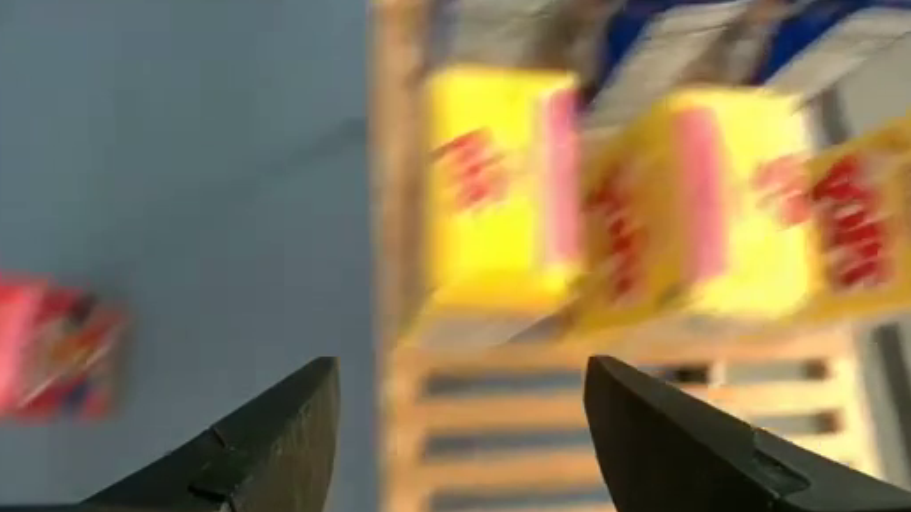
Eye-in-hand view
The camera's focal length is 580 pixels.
> Panning which way, left or right, would be sensible if you want the red box at pixel (27, 336) centred in the shot?
Left
> Could the gripper sweep through the whole left half of the photo and hit the red box at pixel (27, 336)?
Yes
